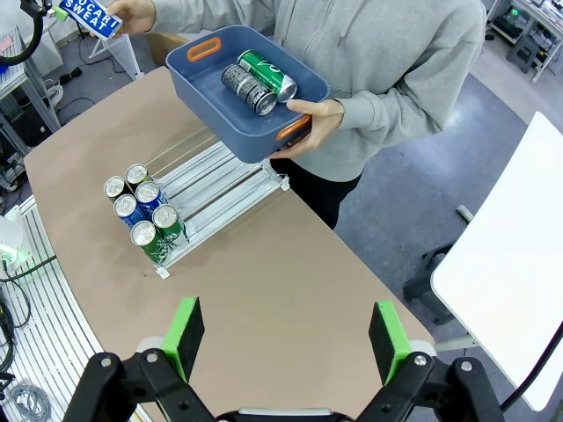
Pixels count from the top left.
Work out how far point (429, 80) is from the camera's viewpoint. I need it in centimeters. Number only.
51.3

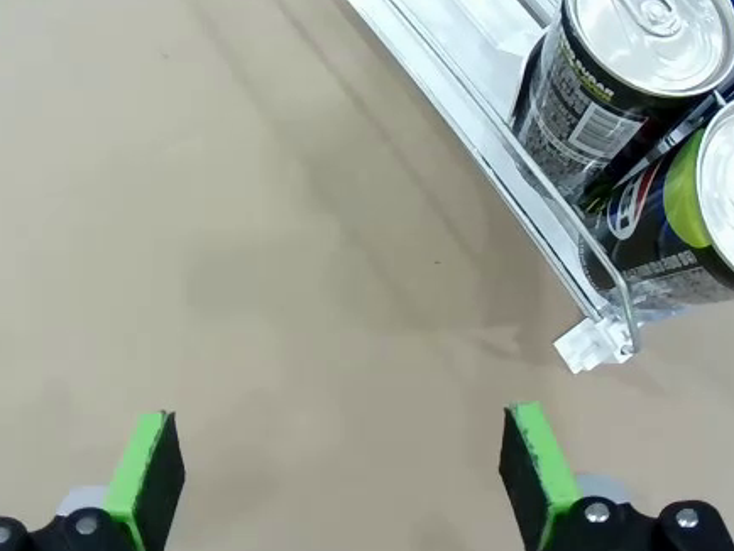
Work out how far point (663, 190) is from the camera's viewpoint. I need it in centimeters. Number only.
15.6

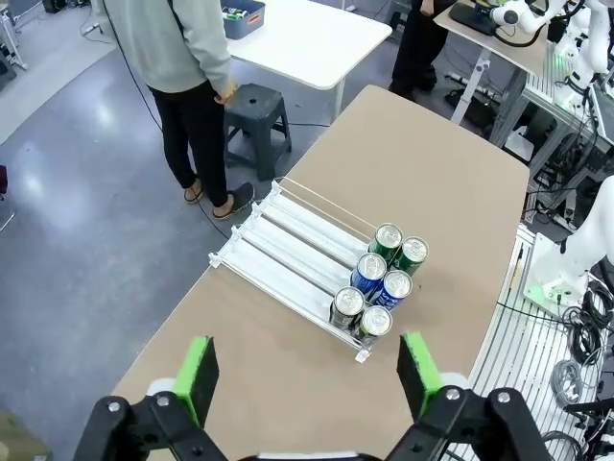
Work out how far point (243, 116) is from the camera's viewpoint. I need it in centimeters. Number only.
161.3

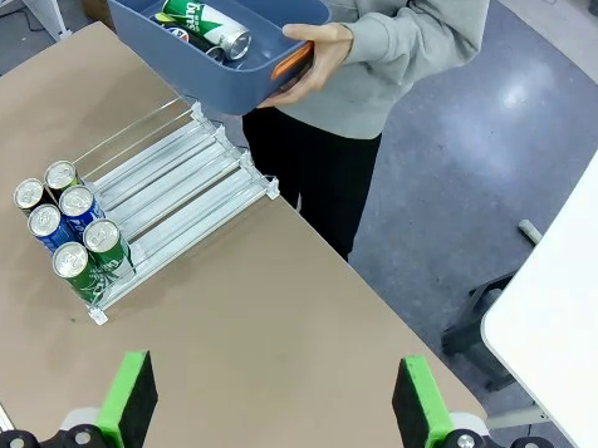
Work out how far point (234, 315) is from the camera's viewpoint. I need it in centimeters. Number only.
69.0

